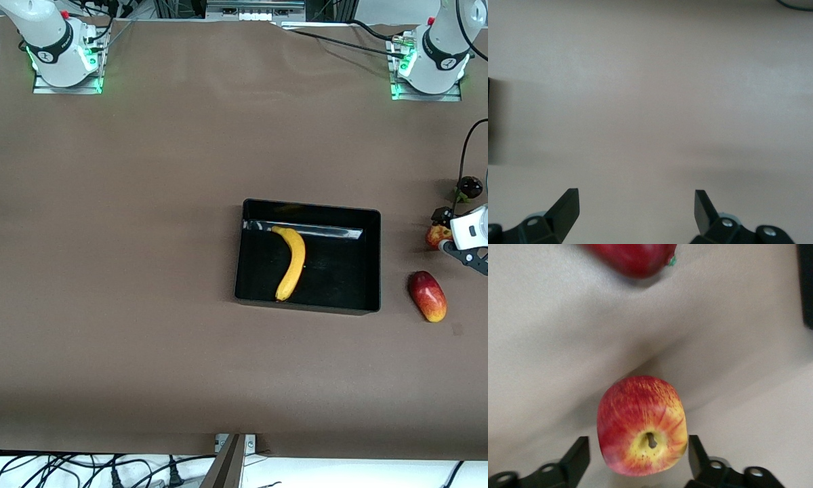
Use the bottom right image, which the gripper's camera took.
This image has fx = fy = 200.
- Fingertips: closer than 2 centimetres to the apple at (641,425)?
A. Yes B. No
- B. No
